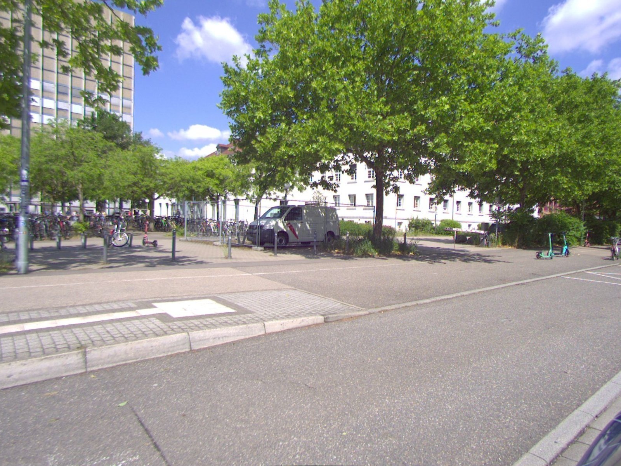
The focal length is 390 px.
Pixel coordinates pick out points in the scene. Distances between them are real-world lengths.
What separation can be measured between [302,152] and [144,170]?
1952 cm

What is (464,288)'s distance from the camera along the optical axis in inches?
339

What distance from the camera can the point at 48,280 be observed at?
22.9 feet

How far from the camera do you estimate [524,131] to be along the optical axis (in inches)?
467

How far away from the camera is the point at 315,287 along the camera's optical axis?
7863 millimetres

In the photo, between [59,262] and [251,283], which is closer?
[251,283]

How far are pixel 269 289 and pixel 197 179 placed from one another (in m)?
23.0

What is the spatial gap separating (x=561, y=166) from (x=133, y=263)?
20576mm

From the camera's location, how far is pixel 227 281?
309 inches

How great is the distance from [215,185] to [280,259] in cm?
2423

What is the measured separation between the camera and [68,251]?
13.6m

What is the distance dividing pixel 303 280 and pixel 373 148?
9.25 metres

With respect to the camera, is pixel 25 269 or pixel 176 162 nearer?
pixel 25 269

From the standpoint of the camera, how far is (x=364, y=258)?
13.3 meters

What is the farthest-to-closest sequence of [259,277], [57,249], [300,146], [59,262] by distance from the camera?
[57,249]
[300,146]
[59,262]
[259,277]

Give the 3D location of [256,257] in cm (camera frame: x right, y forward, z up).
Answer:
(-170, 1223, -74)

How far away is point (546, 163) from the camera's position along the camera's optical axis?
24.8m

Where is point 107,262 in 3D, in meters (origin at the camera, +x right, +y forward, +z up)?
(-5.28, 10.11, -0.73)

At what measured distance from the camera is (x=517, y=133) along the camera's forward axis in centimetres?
1229

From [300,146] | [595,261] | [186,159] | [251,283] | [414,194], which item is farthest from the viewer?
[414,194]

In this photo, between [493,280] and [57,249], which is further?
[57,249]

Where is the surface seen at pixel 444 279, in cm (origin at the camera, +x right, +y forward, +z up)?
(338, 970, -113)

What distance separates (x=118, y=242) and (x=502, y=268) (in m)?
16.5
